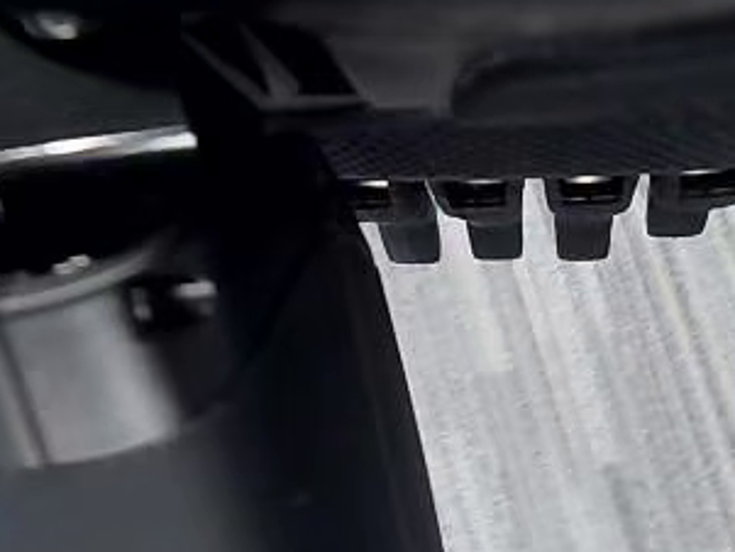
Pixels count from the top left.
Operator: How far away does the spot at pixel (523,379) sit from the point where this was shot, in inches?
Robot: about 24.0 in
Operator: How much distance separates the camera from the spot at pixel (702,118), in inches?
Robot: about 2.6 in
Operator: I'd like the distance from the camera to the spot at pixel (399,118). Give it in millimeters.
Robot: about 69 mm
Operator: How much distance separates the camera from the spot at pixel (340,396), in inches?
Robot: about 2.5 in
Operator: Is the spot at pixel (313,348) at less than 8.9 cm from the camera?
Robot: yes
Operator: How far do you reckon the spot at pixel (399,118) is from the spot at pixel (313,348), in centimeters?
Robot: about 2.2 cm
